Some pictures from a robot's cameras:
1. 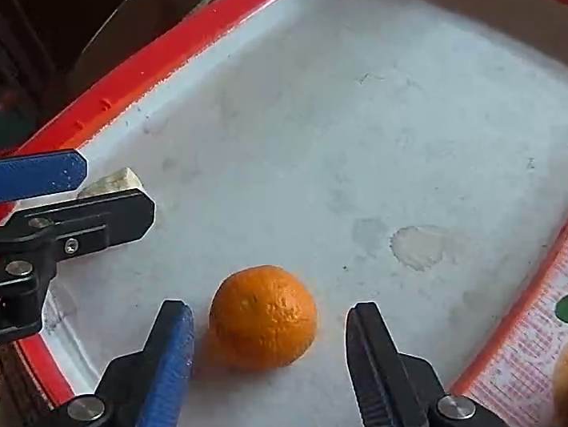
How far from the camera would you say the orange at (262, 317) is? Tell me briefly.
In this image, the depth of the orange at (262, 317) is roughly 14.5 centimetres.
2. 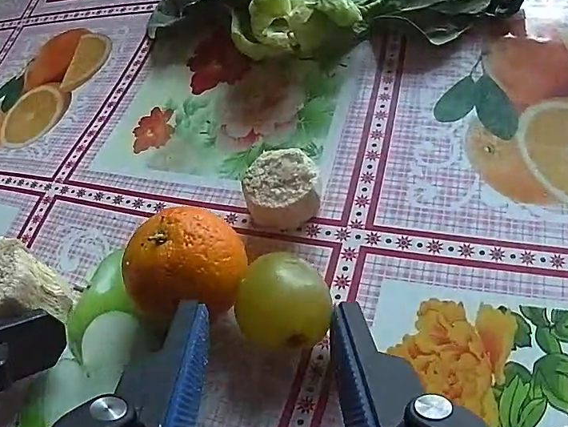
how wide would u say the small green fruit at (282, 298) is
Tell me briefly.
To grasp the small green fruit at (282, 298), the gripper must open about 2.5 centimetres.
